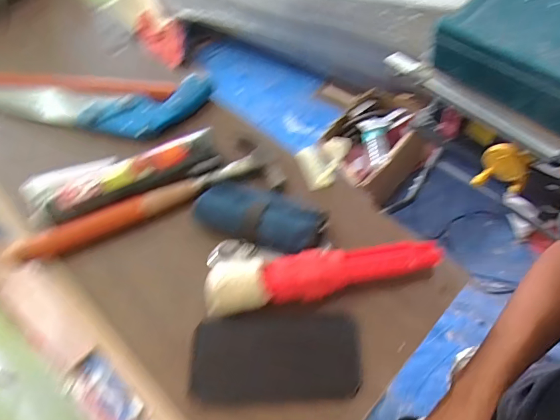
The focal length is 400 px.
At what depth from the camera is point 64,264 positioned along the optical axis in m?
0.498

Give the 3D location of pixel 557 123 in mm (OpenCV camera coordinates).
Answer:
(528, -165, 724)

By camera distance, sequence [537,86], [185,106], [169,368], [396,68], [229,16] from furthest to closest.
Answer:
1. [229,16]
2. [396,68]
3. [537,86]
4. [185,106]
5. [169,368]

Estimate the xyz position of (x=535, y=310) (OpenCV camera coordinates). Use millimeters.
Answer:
(273, 108, 407)

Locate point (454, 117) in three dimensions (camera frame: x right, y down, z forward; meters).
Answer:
(0.451, -0.238, 1.006)

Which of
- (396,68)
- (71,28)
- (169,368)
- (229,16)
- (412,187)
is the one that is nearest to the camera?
(169,368)

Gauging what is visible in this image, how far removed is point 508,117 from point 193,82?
0.613 metres

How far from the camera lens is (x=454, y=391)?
15.27 inches

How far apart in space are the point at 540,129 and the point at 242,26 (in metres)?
1.570

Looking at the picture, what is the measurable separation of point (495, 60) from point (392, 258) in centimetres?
55.1

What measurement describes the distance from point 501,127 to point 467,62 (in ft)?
0.514

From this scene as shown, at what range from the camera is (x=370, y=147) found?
159.4cm

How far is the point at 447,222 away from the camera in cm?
169.4

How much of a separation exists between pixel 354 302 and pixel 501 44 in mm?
611

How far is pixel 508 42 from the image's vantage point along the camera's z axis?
0.723m

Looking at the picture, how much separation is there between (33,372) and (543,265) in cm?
141.3

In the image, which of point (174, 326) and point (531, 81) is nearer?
point (174, 326)

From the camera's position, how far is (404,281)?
423 mm

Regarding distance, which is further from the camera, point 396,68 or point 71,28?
point 396,68

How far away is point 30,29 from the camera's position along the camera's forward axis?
33.45 inches

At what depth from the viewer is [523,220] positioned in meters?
1.435

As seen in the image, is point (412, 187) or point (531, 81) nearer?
point (531, 81)

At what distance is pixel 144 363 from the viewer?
0.427m
